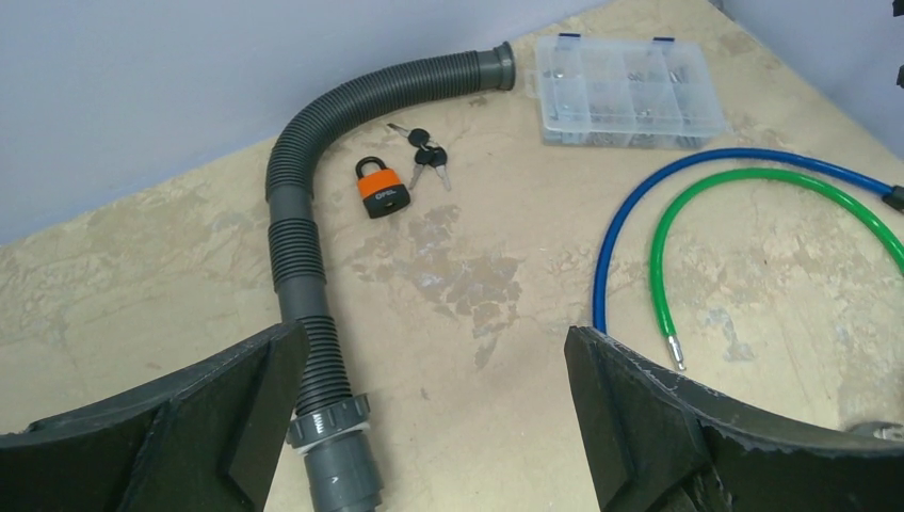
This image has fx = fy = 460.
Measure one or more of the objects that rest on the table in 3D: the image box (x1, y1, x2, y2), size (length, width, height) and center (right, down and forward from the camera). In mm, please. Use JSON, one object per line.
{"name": "orange and black padlock", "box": [355, 156, 410, 219], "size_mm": [61, 44, 25], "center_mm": [-75, -71, 482]}
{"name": "clear plastic organizer box", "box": [535, 34, 727, 149], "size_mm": [202, 139, 42], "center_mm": [199, -189, 541]}

